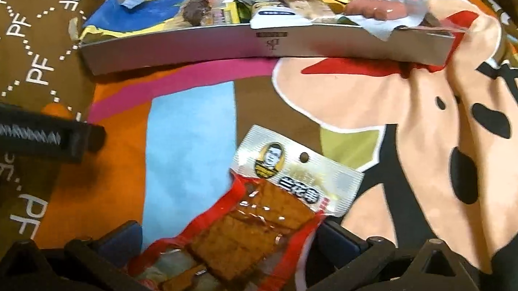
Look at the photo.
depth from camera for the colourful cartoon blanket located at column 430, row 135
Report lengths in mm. The camera is 173 mm from the colourful cartoon blanket located at column 430, row 135.
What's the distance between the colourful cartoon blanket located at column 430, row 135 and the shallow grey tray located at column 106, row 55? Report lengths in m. Somewhere around 0.279 m.
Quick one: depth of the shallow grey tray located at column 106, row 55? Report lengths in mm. 209 mm.
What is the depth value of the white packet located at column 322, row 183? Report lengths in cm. 16.5 cm, roughly.
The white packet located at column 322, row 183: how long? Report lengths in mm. That's around 83 mm.
